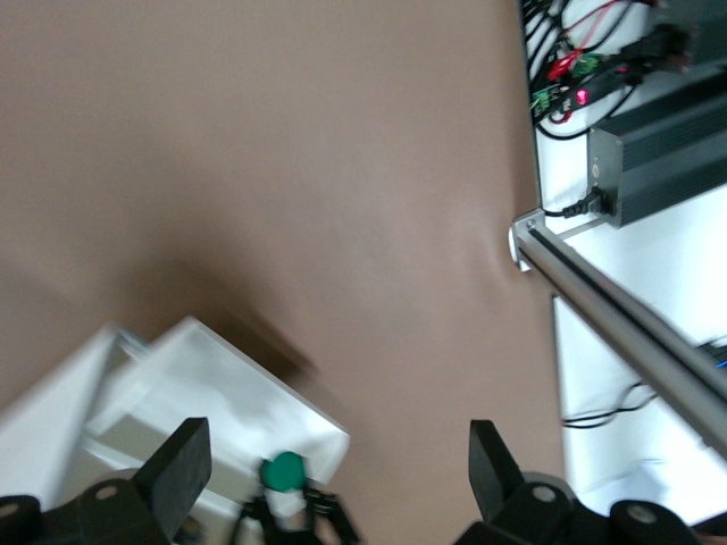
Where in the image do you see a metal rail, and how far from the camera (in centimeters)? (x=613, y=329), 37 centimeters
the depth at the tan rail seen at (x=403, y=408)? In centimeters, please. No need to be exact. can't see any tan rail
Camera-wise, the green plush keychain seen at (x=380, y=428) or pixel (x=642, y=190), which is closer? green plush keychain not visible
